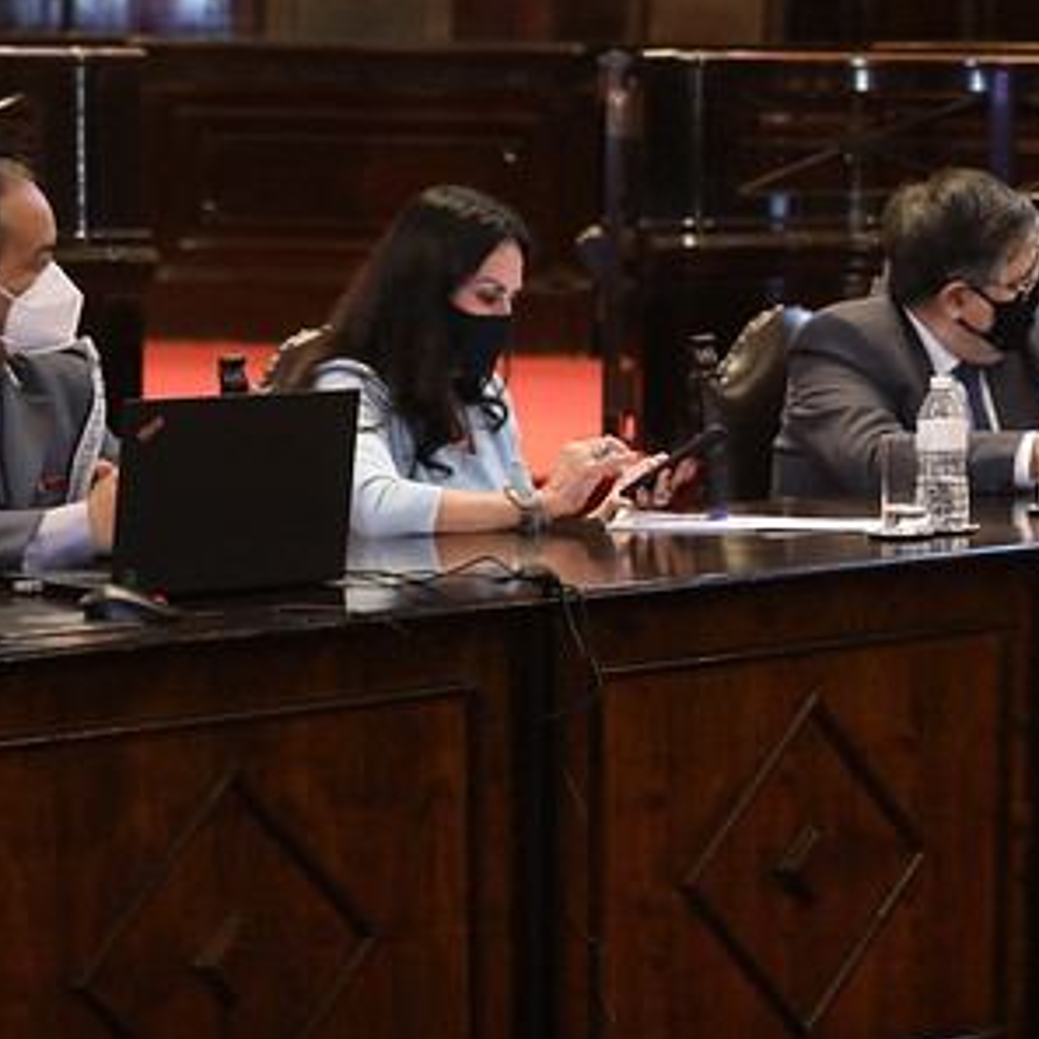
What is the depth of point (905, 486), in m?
4.324
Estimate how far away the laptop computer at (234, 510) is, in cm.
370.7
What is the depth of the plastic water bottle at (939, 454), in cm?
435.2
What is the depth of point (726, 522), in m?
4.410
